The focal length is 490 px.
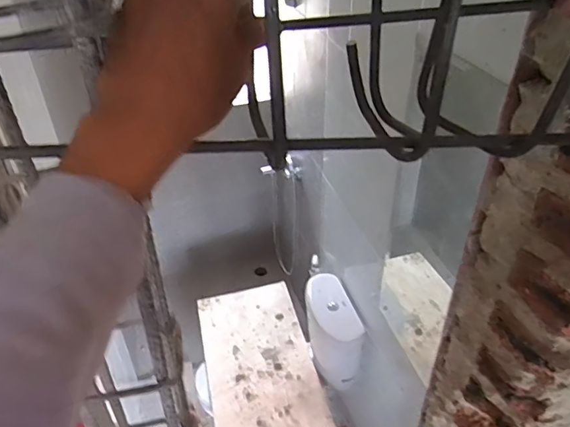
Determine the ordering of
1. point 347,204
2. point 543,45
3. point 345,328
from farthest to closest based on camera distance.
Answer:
point 345,328 → point 347,204 → point 543,45

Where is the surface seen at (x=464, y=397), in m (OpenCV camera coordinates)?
(0.251, 0.259, 0.723)

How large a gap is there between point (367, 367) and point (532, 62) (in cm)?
172.7

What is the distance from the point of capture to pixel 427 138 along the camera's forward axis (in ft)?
0.953

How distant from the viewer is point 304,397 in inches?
82.12

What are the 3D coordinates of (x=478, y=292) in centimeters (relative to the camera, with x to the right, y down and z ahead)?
(23.9, 9.7, 63.4)

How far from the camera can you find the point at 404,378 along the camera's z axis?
1872 mm

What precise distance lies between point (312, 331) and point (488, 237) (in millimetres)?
1667

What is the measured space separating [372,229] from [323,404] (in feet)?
2.658

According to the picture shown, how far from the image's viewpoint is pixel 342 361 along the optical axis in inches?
82.03

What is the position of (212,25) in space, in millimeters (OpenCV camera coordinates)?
(-38, -99, 250)

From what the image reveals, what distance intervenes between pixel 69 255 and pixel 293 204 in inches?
97.15

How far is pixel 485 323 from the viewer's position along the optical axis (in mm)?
625

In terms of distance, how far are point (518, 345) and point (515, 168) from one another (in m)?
0.204

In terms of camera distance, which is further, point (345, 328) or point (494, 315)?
point (345, 328)

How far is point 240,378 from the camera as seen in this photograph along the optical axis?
2.160m

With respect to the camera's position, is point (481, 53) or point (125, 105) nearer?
point (125, 105)

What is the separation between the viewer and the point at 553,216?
49.4 centimetres

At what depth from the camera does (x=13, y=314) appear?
0.185 meters

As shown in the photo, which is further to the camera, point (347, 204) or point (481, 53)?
point (347, 204)

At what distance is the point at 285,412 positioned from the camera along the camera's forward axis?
6.627 feet

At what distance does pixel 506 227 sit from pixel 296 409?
5.555 ft

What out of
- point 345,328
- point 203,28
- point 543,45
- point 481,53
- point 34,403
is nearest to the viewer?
point 34,403
